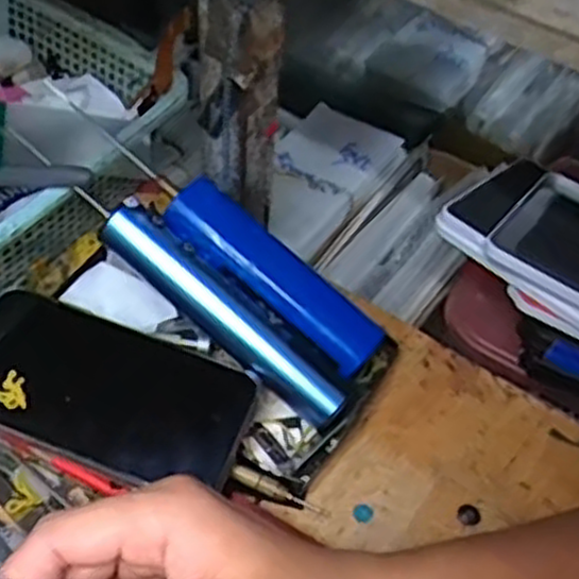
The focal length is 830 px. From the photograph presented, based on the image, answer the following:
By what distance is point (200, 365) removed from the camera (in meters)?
0.417

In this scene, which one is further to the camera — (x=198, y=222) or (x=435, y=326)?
(x=435, y=326)

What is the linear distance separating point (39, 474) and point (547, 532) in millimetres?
232

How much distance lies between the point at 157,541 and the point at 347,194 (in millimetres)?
388

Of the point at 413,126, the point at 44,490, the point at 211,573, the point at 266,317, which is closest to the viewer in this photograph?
the point at 211,573

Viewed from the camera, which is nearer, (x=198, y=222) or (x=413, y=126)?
(x=198, y=222)

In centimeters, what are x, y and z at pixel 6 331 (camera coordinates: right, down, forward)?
(-14.5, 2.2, 41.7)

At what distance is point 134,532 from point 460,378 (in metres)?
0.235

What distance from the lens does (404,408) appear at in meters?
0.446

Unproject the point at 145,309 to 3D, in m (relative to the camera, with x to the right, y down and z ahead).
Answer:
(-0.081, 0.011, 0.460)

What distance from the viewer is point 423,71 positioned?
0.692 m

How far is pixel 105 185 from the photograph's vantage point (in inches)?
17.57

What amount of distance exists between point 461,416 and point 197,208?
17.9 cm

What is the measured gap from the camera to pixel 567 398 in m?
0.478

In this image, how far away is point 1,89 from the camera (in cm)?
54.4

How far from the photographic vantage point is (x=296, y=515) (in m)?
0.407

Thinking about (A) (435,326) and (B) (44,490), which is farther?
(A) (435,326)

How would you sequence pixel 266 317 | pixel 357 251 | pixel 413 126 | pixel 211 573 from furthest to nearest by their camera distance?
pixel 413 126
pixel 357 251
pixel 266 317
pixel 211 573

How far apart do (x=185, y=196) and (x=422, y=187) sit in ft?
0.905

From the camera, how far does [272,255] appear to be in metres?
0.438

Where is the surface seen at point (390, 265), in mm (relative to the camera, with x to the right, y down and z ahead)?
(75, -18, 624)

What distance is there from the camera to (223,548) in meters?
0.278

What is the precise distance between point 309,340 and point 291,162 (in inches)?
10.02
